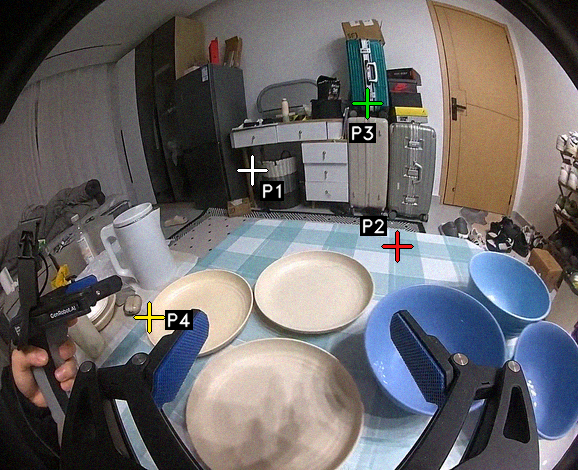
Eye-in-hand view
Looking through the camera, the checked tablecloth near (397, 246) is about 536 mm away.
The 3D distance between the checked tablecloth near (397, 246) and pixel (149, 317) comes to 596 mm.
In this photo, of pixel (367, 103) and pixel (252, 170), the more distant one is pixel (252, 170).
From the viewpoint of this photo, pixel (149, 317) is 340 mm away.
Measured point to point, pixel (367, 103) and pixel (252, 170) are 1384 mm apart.
